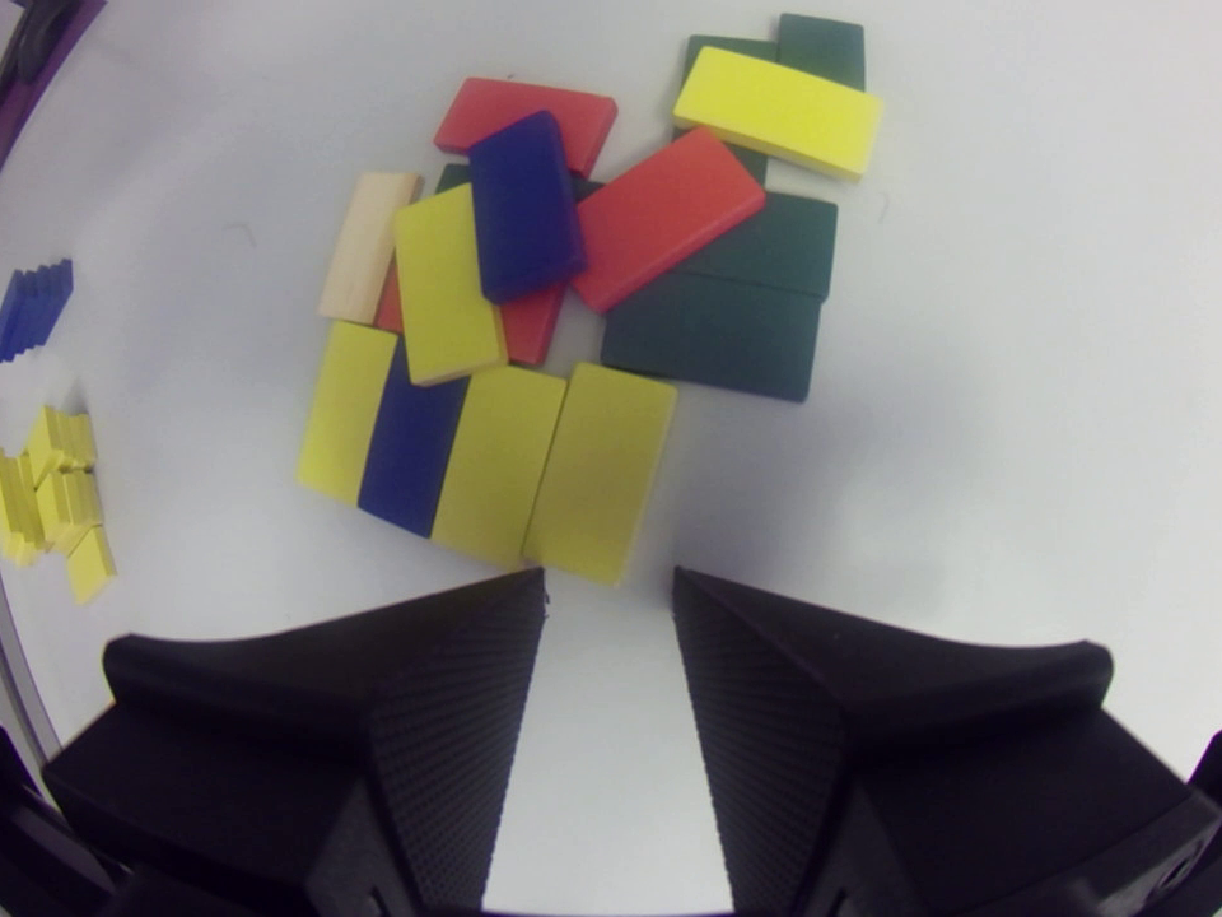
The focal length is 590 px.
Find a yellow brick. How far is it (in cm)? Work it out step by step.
Position in the image: (601, 473)
Endpoints: (571, 572), (627, 374)
Span in the image = √((627 - 571)² + (572 - 374)²) = 206 px
True span ≈ 4.1 cm
Depth = focal length × true span / span in the image = 590 × 4.1 / 206 = 11.7 cm
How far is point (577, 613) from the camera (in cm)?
12.0
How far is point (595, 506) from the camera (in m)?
0.12
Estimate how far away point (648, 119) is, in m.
0.12
